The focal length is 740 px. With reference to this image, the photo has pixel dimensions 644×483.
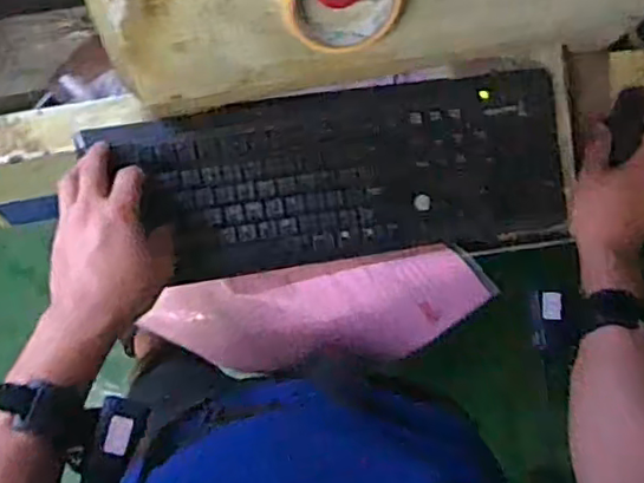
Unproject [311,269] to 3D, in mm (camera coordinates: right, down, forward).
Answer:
(-10, 27, 698)

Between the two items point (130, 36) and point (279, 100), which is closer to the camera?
point (130, 36)

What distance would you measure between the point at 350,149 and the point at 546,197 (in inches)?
7.80

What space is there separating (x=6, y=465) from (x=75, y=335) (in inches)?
4.08

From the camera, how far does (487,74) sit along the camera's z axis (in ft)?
2.337

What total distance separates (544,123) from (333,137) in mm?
209

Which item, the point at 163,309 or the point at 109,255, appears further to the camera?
the point at 163,309

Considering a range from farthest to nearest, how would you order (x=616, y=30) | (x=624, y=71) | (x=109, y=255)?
(x=624, y=71) → (x=616, y=30) → (x=109, y=255)

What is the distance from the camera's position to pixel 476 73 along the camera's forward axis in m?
0.712

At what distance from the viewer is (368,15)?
59.2 centimetres

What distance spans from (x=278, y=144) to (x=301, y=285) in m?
0.133

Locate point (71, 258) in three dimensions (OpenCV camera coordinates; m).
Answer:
(-0.192, 0.013, 0.571)

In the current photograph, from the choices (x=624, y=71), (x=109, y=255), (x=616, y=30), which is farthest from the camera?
(x=624, y=71)

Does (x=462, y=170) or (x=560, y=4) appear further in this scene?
(x=462, y=170)

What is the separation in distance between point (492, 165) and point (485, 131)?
3.4 centimetres

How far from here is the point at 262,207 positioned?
687 mm

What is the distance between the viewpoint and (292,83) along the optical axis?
643 millimetres

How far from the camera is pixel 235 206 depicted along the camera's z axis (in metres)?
0.682

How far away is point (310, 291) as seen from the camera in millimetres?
700

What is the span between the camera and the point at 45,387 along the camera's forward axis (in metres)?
0.506

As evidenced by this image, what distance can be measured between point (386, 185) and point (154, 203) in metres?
0.215

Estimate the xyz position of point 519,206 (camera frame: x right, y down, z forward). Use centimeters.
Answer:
(19.1, -3.4, 71.8)

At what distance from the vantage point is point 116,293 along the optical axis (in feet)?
1.829
